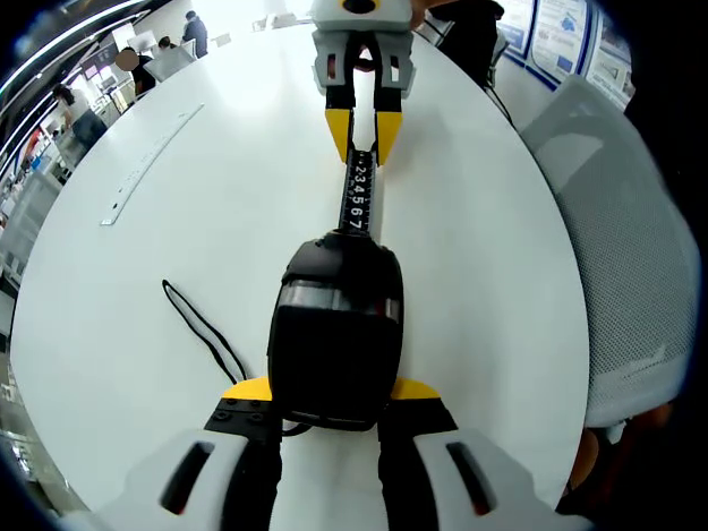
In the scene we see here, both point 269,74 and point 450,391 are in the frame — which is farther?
point 269,74

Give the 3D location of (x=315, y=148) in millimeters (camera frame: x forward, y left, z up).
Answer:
(233, 40, 125)

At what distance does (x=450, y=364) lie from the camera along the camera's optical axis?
144 mm

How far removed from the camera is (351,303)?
0.073 meters

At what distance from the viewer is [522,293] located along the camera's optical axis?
16.7 cm

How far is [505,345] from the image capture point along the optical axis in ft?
0.486

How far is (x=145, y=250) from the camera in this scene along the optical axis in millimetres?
175

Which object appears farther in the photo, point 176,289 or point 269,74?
point 269,74

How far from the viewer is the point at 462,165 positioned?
231mm

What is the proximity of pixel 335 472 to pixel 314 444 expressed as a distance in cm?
2.5

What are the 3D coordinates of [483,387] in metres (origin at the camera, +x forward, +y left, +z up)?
(0.135, -0.093, -0.085)

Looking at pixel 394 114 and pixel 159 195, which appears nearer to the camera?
pixel 394 114

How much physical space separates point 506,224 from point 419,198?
0.305 ft

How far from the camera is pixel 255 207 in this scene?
0.643 feet

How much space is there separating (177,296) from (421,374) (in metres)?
0.196

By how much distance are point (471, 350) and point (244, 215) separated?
0.698ft

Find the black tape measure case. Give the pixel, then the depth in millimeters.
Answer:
[335,328], 72 millimeters

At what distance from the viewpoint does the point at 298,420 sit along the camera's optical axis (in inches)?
3.19
